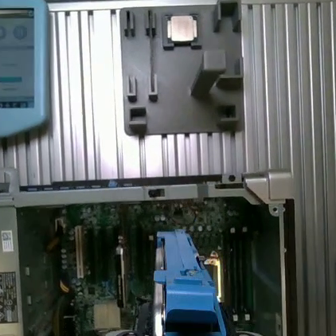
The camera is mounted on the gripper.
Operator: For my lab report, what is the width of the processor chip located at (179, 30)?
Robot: 4.8 cm
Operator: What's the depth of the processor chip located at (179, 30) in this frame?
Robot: 52.1 cm
